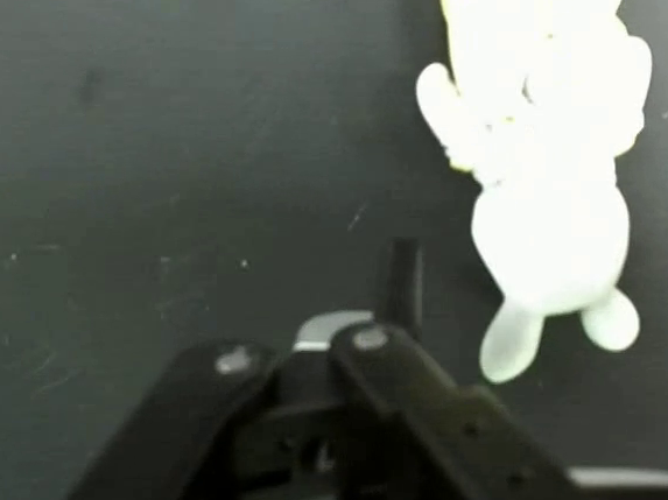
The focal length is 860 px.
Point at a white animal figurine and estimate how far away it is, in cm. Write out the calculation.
Pixel: (533, 112)
Edges: (453, 165), (642, 126)
Size in pixels = sqrt((642 - 453)^2 + (165 - 126)^2) = 193 px
Physical size: about 4.1 cm
Distance from the camera = focal length * physical size / size in pixels = 860 * 4.1 / 193 = 18.3 cm
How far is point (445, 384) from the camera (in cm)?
10.5
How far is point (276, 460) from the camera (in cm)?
11.4
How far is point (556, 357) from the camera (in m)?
0.22
